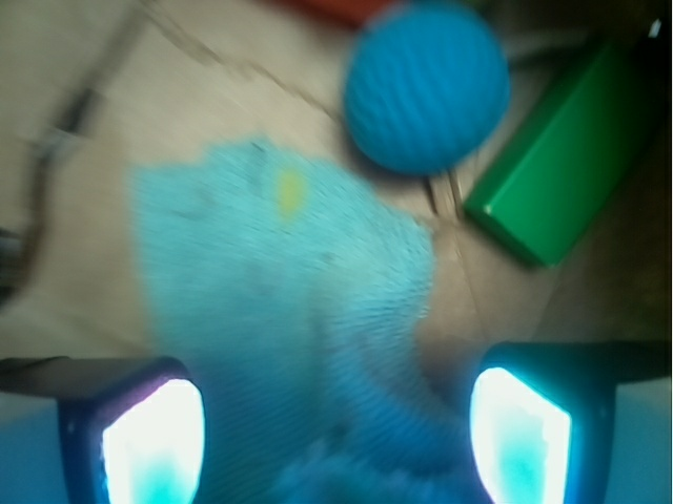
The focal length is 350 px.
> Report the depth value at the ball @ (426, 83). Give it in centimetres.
The camera is 7.7 centimetres from the ball @ (426, 83).
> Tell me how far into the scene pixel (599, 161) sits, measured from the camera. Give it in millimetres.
I'd estimate 90 millimetres.
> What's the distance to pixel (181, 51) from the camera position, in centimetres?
It's 10.9 centimetres away.
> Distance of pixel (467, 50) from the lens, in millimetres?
The camera is 75 millimetres from pixel (467, 50).
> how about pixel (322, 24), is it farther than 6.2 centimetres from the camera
Yes.
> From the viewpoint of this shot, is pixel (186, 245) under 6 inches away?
Yes.
